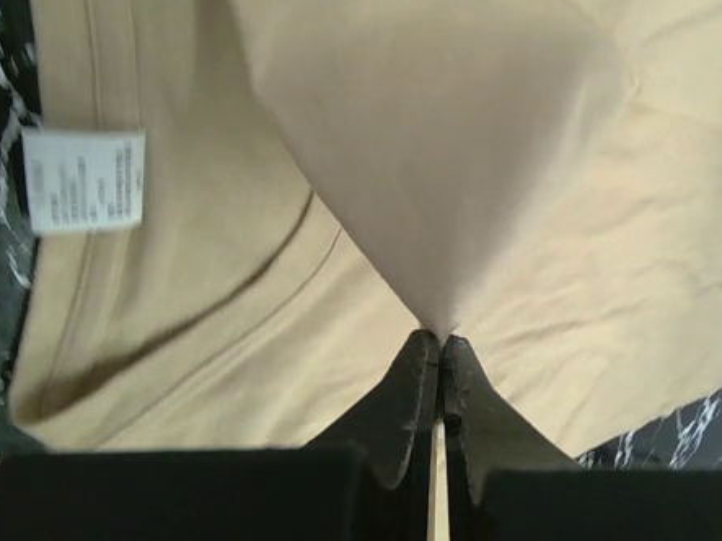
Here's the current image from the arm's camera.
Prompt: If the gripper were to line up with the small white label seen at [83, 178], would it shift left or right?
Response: left

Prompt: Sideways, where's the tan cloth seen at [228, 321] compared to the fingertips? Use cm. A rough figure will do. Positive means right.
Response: -8

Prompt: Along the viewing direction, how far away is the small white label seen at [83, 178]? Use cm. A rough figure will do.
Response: 18

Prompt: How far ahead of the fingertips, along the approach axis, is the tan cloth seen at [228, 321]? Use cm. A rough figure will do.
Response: 5

